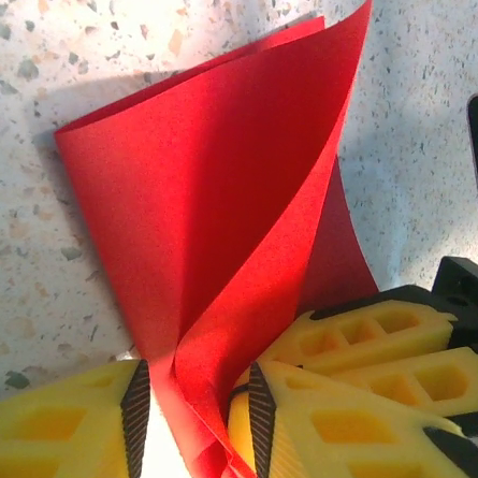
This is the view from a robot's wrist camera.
- Is my end effector aligned on the red paper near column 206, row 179 inside 0.7 in? Write 1 for yes and 0 for no.
- 0
- The red paper: still ahead of the fingertips after they advance 2 in in the direction they face? Write 1 for yes and 0 for no.
- 0
